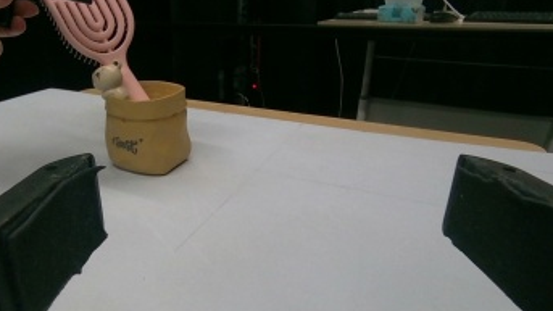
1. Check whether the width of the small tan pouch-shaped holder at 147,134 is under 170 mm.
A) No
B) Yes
B)
